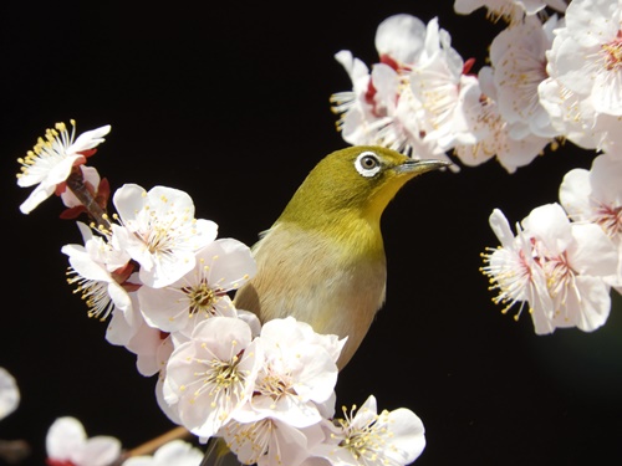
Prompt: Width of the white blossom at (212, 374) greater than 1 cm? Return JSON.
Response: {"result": true}

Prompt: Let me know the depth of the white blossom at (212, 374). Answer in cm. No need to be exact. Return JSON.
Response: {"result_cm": 33}

